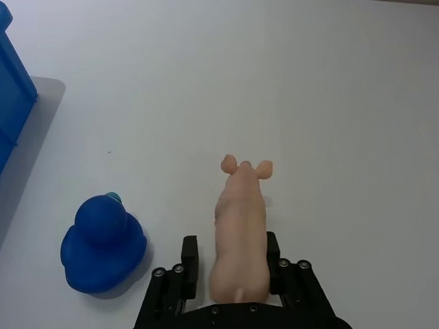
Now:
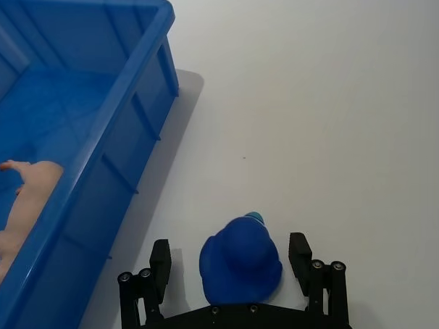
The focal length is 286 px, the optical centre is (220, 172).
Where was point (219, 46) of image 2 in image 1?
[81, 54]
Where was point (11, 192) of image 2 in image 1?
out of view
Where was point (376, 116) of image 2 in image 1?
[228, 106]
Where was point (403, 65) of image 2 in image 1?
[247, 65]
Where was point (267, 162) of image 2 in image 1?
[134, 155]
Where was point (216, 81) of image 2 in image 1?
[79, 86]
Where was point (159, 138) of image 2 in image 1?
[15, 144]
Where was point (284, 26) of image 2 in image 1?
[144, 35]
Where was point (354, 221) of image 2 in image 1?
[215, 193]
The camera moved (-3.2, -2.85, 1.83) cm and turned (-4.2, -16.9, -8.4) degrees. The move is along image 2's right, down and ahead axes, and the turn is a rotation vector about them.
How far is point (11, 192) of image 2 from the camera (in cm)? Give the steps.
In image 1: out of view, so can't triangulate
Depth by eye ~ 21.4 cm
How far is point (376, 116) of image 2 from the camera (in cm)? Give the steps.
In image 1: (228, 106)
Lens distortion: small
Corrected for the turn = (228, 106) rotated by (4.2, 16.9, 8.4) degrees = (329, 87)
Parallax in x = 329 - 376 = -47 px
Pixels from centre = 329 - 220 = 109 px
Depth = (focal length * move right - pixels from centre * move ahead) / parallax = (286 * (-3.2) - 109 * 1.83) / (-47) = (-915.2 - 199.47) / (-47) = -1114.67 / (-47) = 23.7 cm
